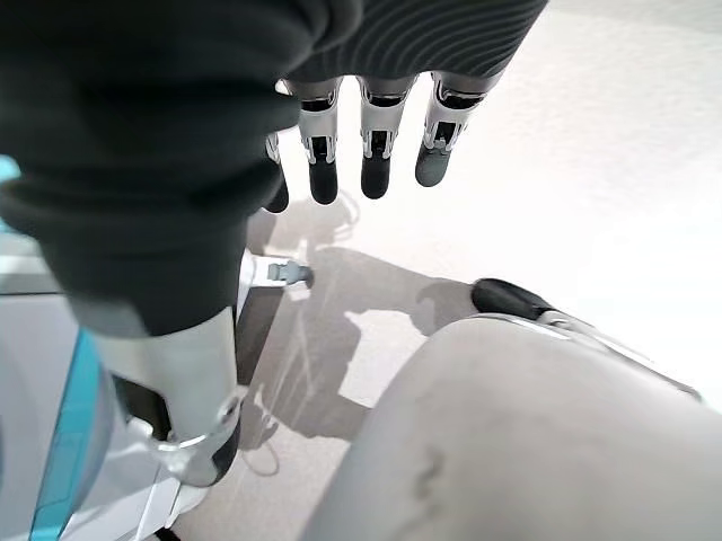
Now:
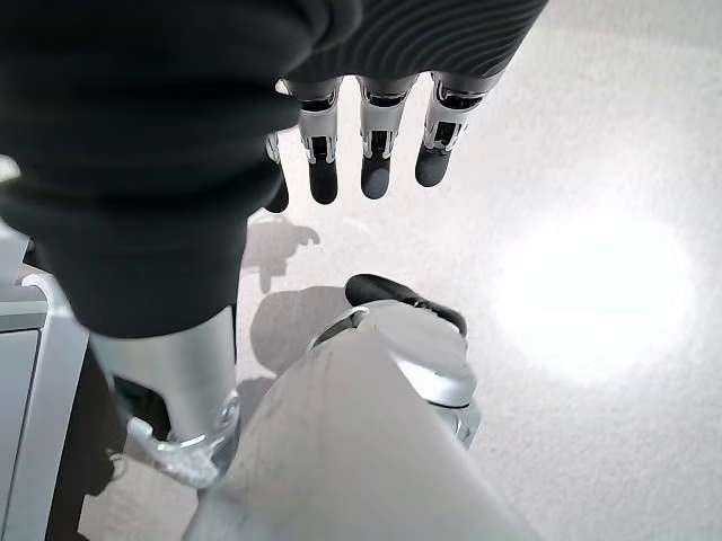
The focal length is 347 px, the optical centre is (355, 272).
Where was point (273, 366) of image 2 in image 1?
hidden
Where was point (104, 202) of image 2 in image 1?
on the gripper
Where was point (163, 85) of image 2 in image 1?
on the gripper
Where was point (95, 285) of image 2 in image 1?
on the gripper
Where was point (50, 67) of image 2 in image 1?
on the gripper
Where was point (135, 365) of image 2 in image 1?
on the gripper
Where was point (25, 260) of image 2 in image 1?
hidden
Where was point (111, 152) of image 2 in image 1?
on the gripper
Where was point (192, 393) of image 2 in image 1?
on the gripper
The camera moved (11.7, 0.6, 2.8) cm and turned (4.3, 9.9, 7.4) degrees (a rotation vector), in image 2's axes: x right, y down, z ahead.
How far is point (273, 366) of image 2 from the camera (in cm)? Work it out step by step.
Same point in image 1: hidden, so can't triangulate
Depth by eye ≈ 64.8 cm
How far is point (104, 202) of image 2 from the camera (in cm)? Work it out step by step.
Same point in image 1: it moves with the camera, so can't triangulate
Depth by eye ≈ 4.6 cm
